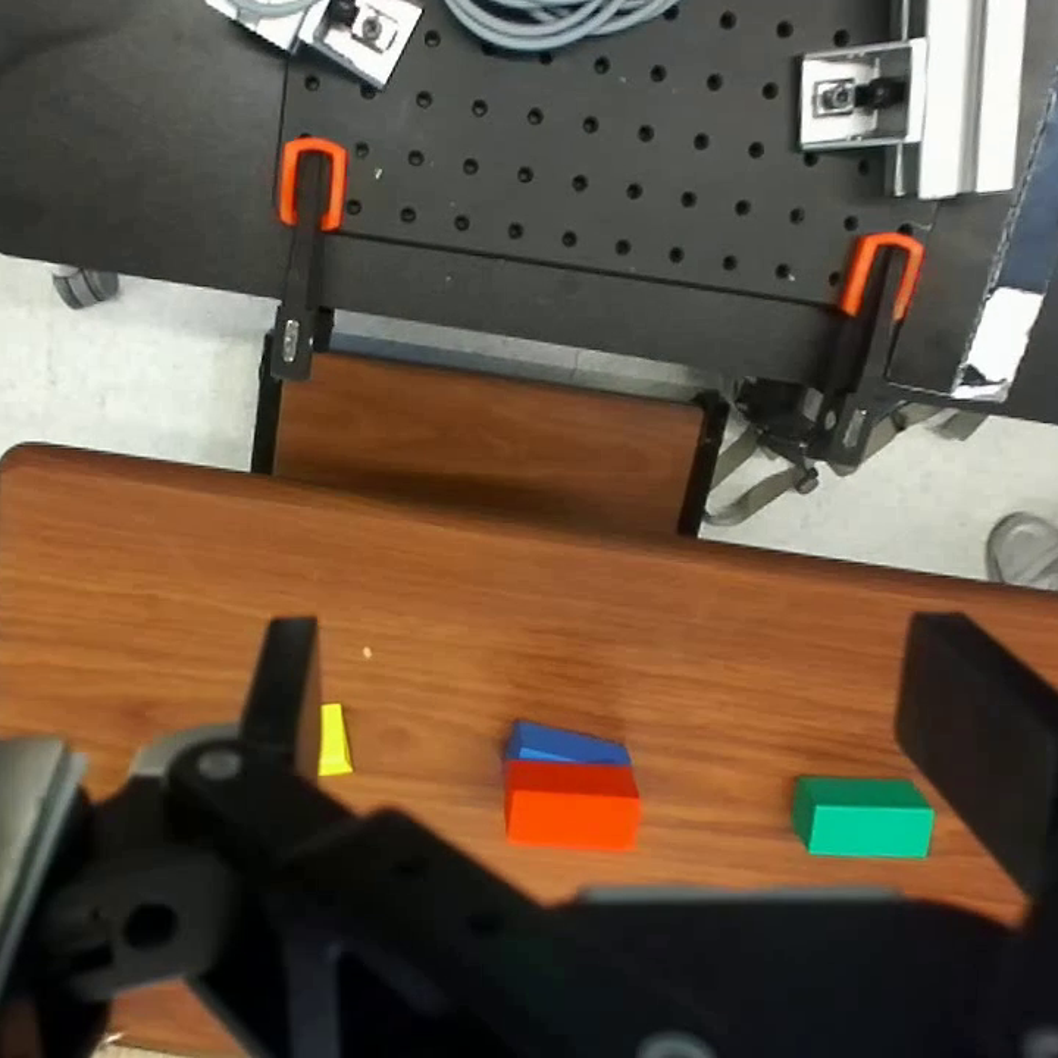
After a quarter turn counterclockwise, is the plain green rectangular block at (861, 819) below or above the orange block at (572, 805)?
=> Above.
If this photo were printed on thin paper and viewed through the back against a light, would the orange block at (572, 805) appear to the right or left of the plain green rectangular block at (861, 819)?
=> Right.
